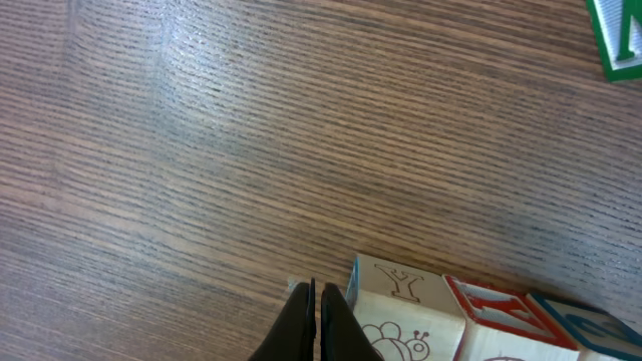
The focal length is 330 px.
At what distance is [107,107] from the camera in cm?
12.0

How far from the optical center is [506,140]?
0.348 ft

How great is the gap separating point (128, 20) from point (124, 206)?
6.8 centimetres

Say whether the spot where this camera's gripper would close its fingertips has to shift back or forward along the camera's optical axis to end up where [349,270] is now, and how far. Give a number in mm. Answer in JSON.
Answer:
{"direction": "forward", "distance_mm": 24}

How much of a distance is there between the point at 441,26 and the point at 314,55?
4.2 cm

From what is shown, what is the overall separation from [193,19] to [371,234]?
0.10 m

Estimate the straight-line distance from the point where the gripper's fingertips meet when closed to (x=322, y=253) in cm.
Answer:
2.6

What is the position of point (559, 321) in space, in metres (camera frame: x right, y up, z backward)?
(0.072, -0.042, -0.095)

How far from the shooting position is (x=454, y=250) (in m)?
0.11

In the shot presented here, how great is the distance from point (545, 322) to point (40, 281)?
7.39 inches

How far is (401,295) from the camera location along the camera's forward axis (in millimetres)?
92

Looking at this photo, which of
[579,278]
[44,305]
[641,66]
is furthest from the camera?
[44,305]

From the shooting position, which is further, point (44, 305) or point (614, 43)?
point (44, 305)

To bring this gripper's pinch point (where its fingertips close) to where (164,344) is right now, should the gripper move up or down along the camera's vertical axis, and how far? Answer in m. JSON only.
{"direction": "down", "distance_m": 0.033}

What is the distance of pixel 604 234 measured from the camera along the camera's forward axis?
0.11m

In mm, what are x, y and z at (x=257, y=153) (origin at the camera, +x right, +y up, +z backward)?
(-22, 9, -116)

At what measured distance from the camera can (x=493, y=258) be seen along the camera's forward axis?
11.3 cm

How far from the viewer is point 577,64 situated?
10.0 centimetres

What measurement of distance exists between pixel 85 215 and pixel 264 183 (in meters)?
0.07

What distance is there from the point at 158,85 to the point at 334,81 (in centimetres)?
6.3

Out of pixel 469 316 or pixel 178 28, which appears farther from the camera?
pixel 178 28

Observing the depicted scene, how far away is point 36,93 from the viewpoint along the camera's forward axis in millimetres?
122

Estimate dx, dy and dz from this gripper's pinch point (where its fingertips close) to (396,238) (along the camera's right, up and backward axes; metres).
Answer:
(0.028, 0.014, -0.021)

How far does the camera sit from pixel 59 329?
0.452 ft

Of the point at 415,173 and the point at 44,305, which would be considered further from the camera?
the point at 44,305

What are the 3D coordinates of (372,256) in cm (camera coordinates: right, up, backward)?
(2.0, -2.8, -11.8)

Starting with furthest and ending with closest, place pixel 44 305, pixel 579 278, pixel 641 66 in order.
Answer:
1. pixel 44 305
2. pixel 579 278
3. pixel 641 66
